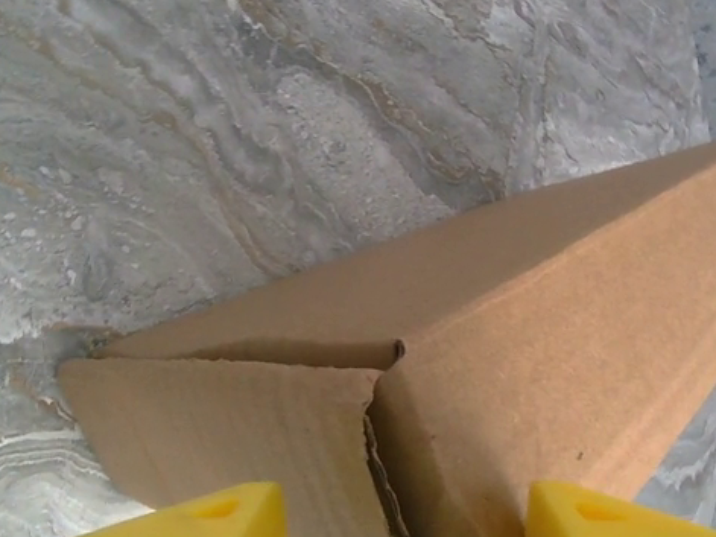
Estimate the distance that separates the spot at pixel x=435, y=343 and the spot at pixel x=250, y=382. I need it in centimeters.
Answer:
3.6
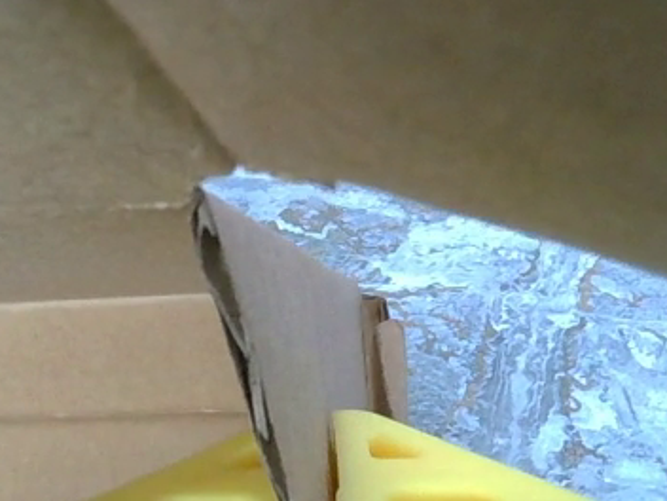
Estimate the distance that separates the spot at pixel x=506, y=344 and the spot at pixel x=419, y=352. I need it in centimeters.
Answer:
2.8
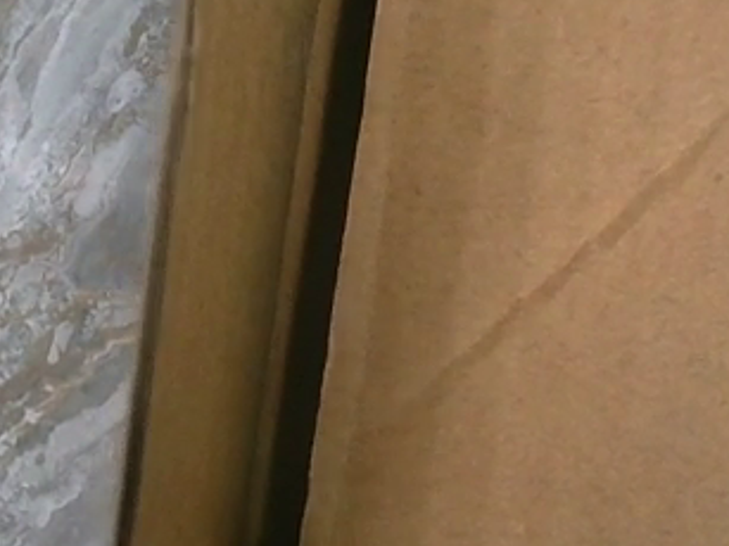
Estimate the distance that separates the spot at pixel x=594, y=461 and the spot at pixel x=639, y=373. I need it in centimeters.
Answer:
1.0
